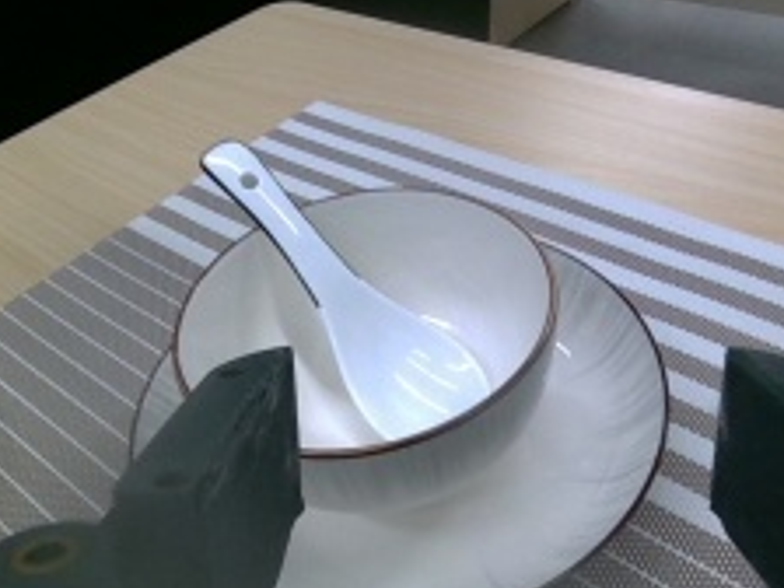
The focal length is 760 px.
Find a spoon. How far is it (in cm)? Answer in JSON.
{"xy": [411, 372], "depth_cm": 25.2}
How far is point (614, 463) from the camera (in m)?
0.25
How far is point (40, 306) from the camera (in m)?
0.36
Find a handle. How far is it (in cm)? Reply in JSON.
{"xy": [236, 169], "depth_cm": 26.0}
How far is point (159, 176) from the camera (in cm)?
43.9
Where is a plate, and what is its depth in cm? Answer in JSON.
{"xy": [397, 572], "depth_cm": 23.6}
